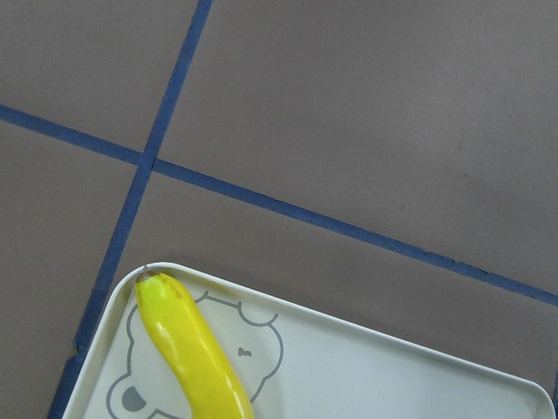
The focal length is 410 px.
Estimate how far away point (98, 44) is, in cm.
29.3
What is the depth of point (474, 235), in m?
0.360
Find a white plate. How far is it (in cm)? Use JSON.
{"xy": [307, 364], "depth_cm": 30.6}
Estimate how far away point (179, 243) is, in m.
0.293
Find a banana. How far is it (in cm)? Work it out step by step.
Position in the image: (177, 327)
Edges: (166, 361), (213, 336)
Span in the image = √((213 - 166)² + (361 - 336)²) = 53 px
Actual span ≈ 3.2 cm
Distance = focal length × actual span / span in the image = 410 × 3.2 / 53 = 24.8 cm
